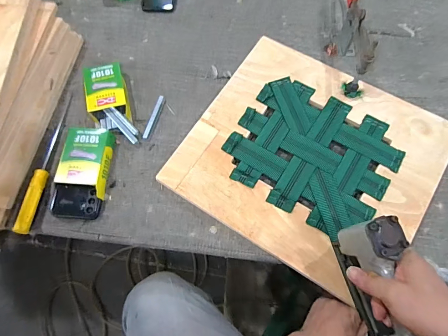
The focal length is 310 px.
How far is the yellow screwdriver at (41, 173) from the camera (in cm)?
57.8
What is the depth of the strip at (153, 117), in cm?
62.6
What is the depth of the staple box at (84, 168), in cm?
57.2
